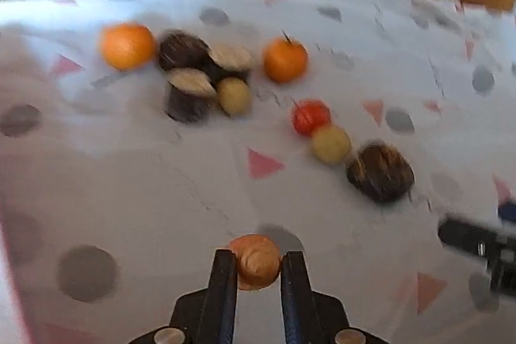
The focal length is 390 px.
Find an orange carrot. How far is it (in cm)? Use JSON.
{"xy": [257, 268], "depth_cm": 11.4}
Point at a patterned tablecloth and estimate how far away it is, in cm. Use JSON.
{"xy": [145, 200], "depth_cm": 21.2}
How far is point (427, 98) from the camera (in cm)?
38.3
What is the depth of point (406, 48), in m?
0.404
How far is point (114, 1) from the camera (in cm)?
32.9
